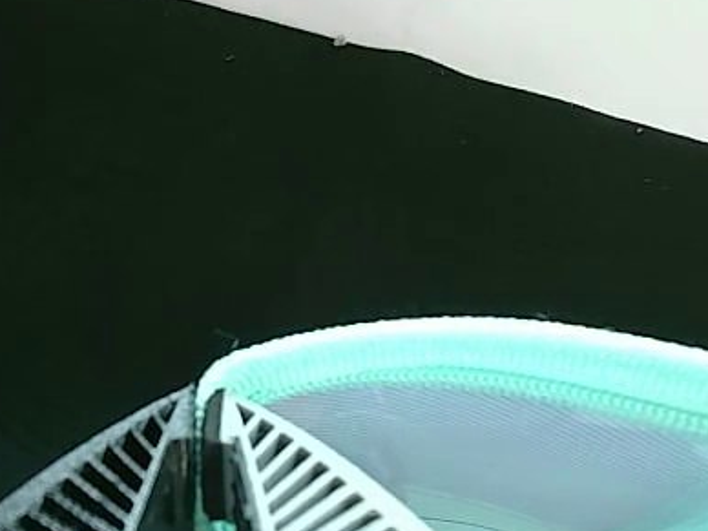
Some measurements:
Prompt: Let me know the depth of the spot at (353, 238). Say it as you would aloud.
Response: eighteen inches

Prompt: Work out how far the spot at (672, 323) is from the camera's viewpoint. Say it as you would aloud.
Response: eighteen inches

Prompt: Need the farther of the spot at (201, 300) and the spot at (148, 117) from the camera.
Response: the spot at (148, 117)

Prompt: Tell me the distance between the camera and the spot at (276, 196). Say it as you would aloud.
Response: nineteen inches

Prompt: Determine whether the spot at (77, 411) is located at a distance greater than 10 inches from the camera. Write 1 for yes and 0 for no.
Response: 1

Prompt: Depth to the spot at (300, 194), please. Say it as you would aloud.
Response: nineteen inches

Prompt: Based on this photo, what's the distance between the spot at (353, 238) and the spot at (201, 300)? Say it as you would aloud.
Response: four inches

